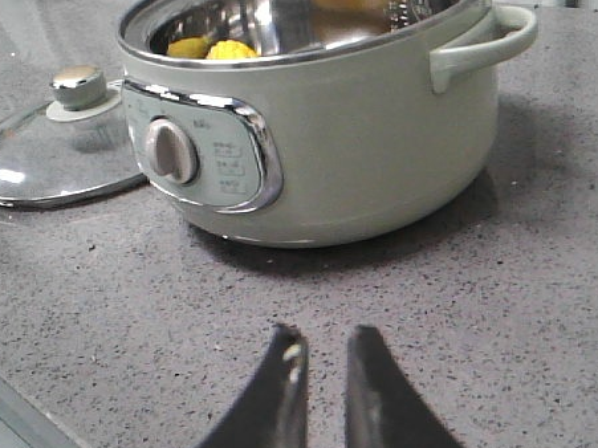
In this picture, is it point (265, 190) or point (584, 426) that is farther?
point (265, 190)

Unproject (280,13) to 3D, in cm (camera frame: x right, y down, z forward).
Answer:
(-1.5, -16.8, 51.5)

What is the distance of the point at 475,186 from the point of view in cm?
43.7

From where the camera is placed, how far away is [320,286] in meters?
0.384

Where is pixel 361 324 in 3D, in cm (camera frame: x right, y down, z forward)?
(3.4, 5.4, 35.4)

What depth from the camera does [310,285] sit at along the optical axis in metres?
0.387

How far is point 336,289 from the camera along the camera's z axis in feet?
1.244

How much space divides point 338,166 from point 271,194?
0.132 feet

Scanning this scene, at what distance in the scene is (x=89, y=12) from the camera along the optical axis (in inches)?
38.32

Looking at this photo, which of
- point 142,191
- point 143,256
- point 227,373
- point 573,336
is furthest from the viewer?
point 142,191

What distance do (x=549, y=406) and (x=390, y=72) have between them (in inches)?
6.97

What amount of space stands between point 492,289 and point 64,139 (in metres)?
0.394

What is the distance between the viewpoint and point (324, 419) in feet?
1.012

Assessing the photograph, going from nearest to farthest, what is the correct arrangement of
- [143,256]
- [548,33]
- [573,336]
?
[573,336] → [143,256] → [548,33]

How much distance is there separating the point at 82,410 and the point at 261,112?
177 mm

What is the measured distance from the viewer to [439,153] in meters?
0.371

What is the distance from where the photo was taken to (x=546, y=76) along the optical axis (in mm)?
555

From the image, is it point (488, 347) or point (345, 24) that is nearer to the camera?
point (488, 347)

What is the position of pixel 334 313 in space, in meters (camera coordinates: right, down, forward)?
(0.020, 0.050, 0.364)

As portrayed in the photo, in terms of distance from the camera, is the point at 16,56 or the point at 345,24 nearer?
the point at 345,24

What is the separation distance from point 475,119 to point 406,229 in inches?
3.22

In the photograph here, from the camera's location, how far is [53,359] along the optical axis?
376mm

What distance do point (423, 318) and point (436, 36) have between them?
0.492 ft
